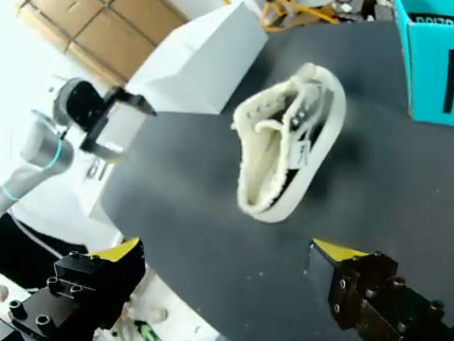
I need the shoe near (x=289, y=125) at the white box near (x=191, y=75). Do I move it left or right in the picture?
left
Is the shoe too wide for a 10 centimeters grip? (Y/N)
Y
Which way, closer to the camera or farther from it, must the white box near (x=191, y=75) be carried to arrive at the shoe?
closer
